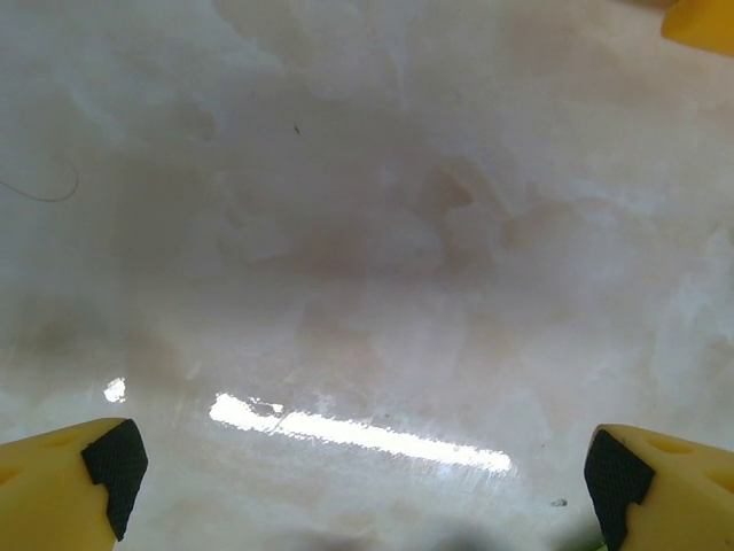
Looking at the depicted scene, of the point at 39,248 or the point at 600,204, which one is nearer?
the point at 39,248

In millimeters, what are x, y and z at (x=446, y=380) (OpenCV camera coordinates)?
(26, 30, 133)

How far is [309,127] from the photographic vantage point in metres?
0.113

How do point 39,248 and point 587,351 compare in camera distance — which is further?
point 587,351

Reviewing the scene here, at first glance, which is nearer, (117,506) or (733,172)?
(117,506)

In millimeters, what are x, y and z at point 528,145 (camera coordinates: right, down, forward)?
(46, -37, 123)

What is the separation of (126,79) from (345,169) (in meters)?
0.056

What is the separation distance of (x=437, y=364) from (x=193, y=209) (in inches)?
3.13

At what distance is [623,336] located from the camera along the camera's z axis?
140 millimetres

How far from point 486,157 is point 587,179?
0.031m

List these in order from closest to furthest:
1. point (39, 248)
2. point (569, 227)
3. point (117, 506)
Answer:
point (117, 506) → point (39, 248) → point (569, 227)

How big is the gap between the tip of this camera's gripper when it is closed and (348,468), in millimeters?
47

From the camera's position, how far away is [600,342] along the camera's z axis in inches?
5.47

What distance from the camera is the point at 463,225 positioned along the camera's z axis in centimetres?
12.5

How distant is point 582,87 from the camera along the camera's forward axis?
12.2 centimetres

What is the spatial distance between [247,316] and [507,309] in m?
0.074

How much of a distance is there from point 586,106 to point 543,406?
89 millimetres

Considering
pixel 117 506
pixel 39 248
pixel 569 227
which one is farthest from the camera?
pixel 569 227

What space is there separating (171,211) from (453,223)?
7.4 cm

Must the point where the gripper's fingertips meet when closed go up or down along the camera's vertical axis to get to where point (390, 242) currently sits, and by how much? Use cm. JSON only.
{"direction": "up", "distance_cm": 4.4}

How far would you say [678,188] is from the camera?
13.2 centimetres

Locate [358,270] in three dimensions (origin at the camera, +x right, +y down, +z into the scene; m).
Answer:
(0.000, -0.002, 0.123)

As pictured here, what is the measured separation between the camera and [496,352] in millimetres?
134

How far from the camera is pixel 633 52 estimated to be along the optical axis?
122mm

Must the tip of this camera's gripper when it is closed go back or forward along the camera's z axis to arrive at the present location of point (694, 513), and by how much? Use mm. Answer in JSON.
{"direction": "back", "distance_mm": 29}

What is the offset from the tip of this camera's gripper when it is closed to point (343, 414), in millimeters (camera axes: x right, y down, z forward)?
(-5, 5, 37)

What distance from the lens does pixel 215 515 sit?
131 mm
